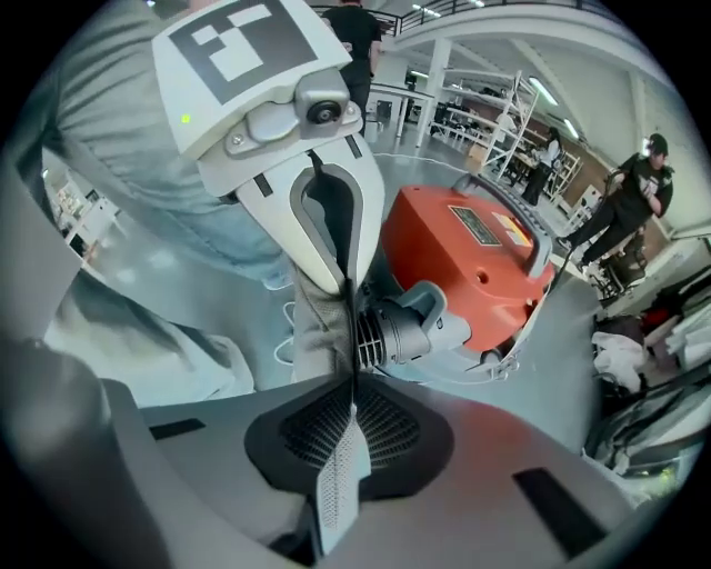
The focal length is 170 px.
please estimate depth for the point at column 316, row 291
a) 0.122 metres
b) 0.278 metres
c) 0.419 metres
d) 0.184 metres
a
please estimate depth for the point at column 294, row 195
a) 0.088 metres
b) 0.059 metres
a
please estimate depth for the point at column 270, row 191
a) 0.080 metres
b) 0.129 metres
a
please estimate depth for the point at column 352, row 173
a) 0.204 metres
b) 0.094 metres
b
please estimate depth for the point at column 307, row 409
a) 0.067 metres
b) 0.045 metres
a
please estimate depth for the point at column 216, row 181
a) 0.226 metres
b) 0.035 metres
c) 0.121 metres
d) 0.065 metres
d
